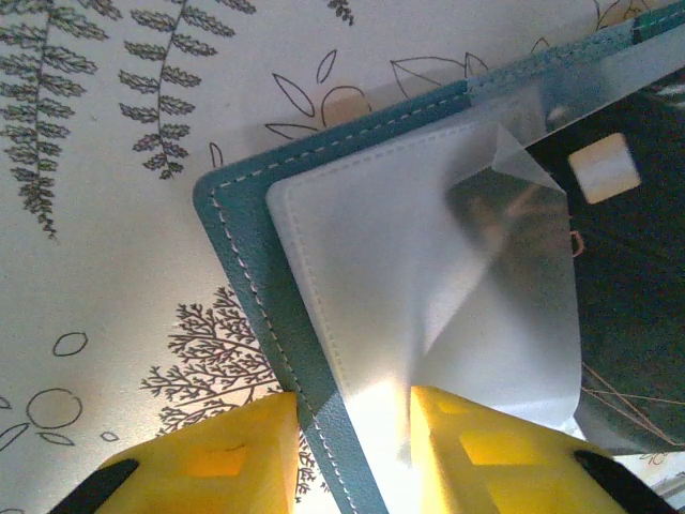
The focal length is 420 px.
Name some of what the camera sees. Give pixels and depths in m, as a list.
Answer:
- holder (241, 246): 0.077 m

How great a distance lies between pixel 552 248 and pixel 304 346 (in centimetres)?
5.7

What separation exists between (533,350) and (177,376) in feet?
0.263

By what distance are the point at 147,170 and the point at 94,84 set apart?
0.63 inches

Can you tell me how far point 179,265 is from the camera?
0.267ft

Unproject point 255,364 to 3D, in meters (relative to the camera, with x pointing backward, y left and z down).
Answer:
(-0.091, 0.020, 0.023)

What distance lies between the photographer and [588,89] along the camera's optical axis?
0.088m

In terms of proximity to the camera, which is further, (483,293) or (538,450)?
(483,293)

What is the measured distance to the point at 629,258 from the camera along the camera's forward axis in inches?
3.45

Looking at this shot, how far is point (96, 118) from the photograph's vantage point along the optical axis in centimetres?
7.1

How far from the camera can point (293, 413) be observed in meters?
0.085

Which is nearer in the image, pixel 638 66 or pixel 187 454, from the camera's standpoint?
pixel 187 454

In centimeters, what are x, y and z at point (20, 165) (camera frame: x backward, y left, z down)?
(-7.0, 5.5, -1.6)

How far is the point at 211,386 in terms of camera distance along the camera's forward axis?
0.293ft

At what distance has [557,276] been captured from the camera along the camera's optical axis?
3.66 inches

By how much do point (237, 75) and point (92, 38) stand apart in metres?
0.024

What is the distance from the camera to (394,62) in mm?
85
